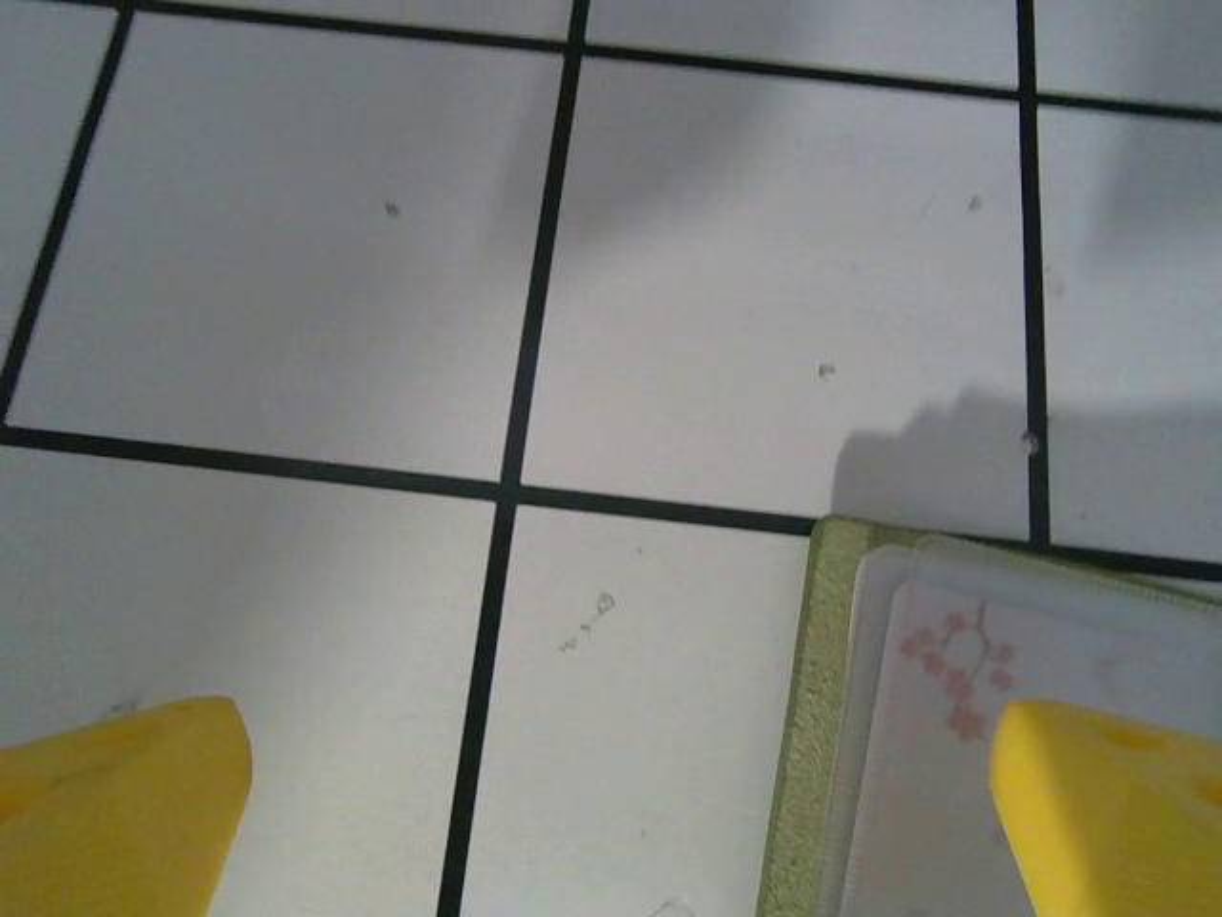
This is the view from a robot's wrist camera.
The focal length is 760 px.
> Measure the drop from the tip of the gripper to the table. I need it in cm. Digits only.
3.9
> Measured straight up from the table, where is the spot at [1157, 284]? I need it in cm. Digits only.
0.0
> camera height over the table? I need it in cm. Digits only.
13.9
